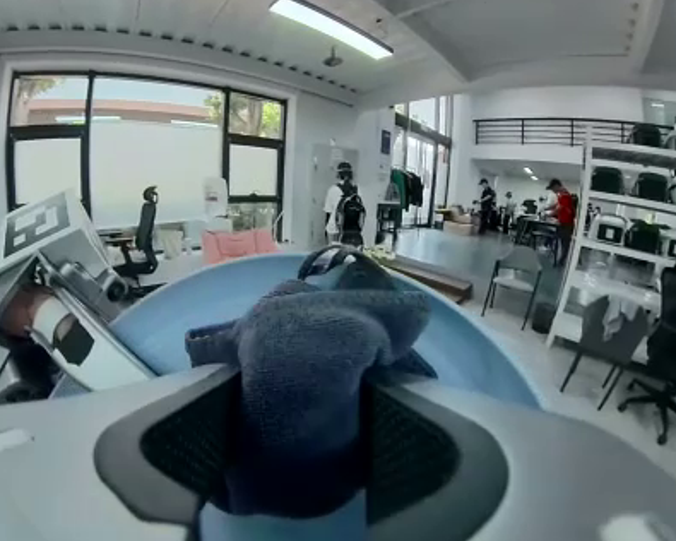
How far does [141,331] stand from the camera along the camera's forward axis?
0.14m

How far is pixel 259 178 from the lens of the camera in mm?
3402

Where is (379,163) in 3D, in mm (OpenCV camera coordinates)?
(786, -1943, 4512)

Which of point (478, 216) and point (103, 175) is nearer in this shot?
point (103, 175)

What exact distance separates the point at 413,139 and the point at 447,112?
1374 mm

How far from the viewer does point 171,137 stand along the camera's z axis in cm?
246.0

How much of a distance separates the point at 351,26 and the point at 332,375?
7.917 ft

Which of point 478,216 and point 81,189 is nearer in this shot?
point 81,189

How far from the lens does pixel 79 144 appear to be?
175.8 cm

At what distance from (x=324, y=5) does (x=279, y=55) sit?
1.13 meters

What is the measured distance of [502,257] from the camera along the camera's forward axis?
267.7cm

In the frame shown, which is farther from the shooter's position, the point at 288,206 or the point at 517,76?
the point at 288,206

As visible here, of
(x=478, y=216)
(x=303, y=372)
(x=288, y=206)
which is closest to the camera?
(x=303, y=372)

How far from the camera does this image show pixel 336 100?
355.2 cm

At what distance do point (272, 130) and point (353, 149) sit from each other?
4.009 ft

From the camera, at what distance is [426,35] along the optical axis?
1832 mm

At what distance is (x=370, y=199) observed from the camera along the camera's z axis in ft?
14.39

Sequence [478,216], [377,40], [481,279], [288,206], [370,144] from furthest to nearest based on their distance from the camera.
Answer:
[478,216] > [370,144] > [288,206] > [481,279] > [377,40]

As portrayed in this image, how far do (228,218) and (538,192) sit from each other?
6.28 meters

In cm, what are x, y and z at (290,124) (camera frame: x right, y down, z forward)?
(-65.0, -209.0, 330.1)

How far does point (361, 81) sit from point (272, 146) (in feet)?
5.56

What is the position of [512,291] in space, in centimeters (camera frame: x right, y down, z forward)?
(225.8, 31.2, 311.6)

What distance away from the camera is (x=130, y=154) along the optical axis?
7.228 ft
